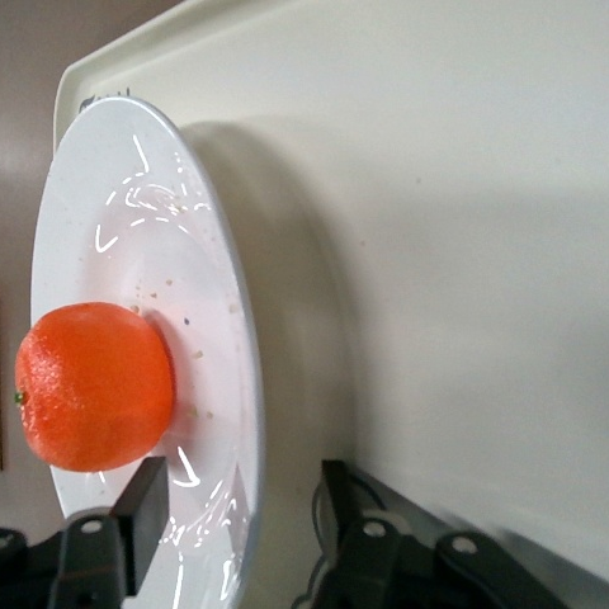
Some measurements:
Query: If you counted objects on each side of the photo's vertical midline, which side's count, right or left, would include the orange at column 93, row 362?
Result: left
Query: Swinging the camera to the left, is the plate at column 132, row 234 lost from view later or earlier than the middle of the current shot?
Result: later
Query: Suppose a half-photo thumbnail must include the part of the plate at column 132, row 234. Which half, left or right, should it show?
Result: left
